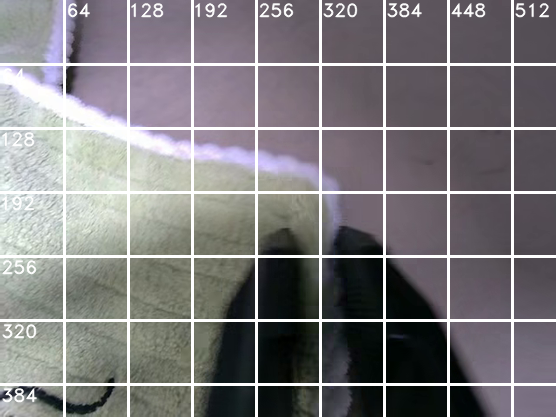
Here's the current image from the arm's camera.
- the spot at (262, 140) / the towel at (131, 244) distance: 5.4 centimetres.
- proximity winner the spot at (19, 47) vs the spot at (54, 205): The spot at (54, 205).
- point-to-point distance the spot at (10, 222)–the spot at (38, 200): 0.9 centimetres.
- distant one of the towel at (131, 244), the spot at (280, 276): The towel at (131, 244).
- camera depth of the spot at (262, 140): 11.8 centimetres.
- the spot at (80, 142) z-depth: 10.9 centimetres.
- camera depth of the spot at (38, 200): 10.3 centimetres.
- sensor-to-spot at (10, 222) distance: 9.9 centimetres.
